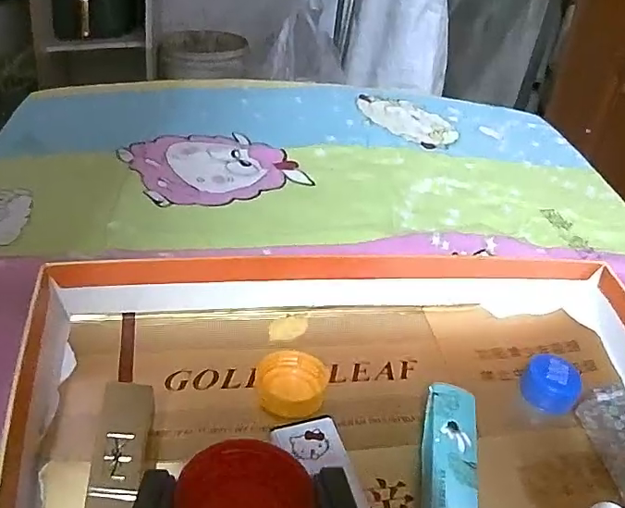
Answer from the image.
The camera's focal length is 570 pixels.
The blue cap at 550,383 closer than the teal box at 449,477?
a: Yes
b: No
b
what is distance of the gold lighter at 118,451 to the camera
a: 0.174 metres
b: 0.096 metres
a
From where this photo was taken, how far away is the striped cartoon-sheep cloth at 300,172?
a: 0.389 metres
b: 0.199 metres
a
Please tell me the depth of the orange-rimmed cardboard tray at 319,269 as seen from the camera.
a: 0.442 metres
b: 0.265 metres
b
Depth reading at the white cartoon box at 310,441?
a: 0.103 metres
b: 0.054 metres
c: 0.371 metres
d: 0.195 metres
d
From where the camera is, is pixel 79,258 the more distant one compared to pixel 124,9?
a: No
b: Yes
a
